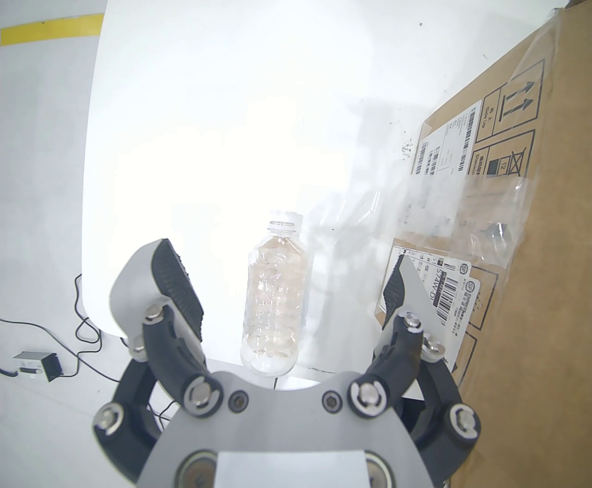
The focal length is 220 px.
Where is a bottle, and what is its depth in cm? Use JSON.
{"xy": [278, 265], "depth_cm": 25.8}
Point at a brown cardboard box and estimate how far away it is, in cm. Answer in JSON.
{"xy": [512, 151], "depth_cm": 11.2}
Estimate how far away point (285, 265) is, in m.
0.259
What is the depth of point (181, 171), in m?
0.271
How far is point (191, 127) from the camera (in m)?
0.261
